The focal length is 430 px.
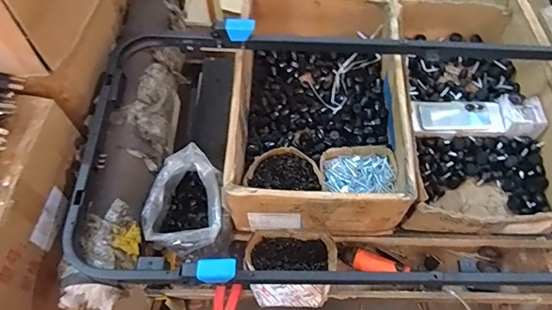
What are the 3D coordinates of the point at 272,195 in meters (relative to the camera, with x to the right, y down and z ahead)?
(-0.003, 0.073, 0.756)

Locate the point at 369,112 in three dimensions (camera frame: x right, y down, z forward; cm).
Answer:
(22.2, -9.8, 99.3)

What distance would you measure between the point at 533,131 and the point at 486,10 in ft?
1.13

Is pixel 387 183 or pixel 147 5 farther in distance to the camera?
pixel 147 5

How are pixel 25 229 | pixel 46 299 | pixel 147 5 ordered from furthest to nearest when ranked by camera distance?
1. pixel 147 5
2. pixel 46 299
3. pixel 25 229

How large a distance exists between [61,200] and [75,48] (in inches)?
10.58

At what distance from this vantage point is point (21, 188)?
0.69 meters

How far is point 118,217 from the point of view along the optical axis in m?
0.73

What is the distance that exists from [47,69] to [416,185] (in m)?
0.67

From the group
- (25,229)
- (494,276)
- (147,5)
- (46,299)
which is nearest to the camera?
(494,276)

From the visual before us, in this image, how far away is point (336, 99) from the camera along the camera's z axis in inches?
40.28

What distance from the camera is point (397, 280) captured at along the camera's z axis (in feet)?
2.07

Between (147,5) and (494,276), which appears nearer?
(494,276)

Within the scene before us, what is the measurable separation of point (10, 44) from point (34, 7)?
0.07 meters

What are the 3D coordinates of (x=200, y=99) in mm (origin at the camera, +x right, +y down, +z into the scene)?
(-192, -143, 1151)

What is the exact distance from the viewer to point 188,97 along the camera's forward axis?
1.15m

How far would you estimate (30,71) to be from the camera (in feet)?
2.49

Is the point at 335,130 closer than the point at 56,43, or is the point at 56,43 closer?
the point at 56,43

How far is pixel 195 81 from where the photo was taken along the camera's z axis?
1.19m

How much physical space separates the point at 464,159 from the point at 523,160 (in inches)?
5.34

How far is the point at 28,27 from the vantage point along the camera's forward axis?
705 millimetres

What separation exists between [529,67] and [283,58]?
61.1cm

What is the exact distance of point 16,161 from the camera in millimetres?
703
